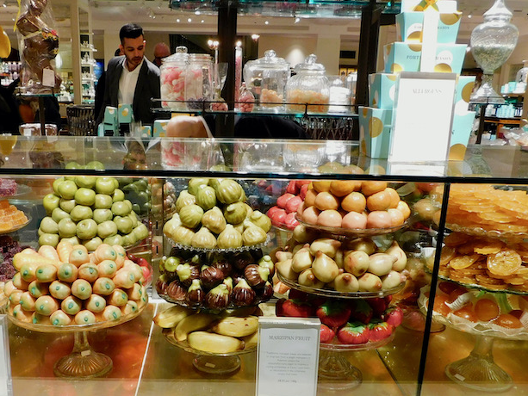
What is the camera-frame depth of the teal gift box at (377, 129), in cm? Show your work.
Opposite edges: (376, 108), (372, 158)
Actual size across the line of sight ~ 15.2 cm
Size in the image = sqrt((376 - 372)**2 + (158 - 108)**2) = 50 px
Focal length ~ 480 px
Distance = focal length * actual size / size in the image = 480 * 15.2 / 50 = 145.9 cm
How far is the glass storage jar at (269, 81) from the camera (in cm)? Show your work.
Opposite edges: (270, 49), (270, 112)
Actual size across the line of sight ~ 35.8 cm
Size in the image = 112 - 49 = 63 px
Distance = focal length * actual size / size in the image = 480 * 35.8 / 63 = 272.8 cm
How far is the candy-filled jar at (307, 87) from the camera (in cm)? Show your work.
Opposite edges: (310, 54), (310, 112)
Actual size across the line of sight ~ 31.8 cm
Size in the image = 112 - 54 = 58 px
Distance = focal length * actual size / size in the image = 480 * 31.8 / 58 = 263.2 cm
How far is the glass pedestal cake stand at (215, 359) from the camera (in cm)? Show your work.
Opposite edges: (162, 333), (256, 346)
Actual size across the line of sight ~ 29.1 cm
Size in the image = sqrt((256 - 162)**2 + (346 - 333)**2) = 95 px
Distance = focal length * actual size / size in the image = 480 * 29.1 / 95 = 147.0 cm
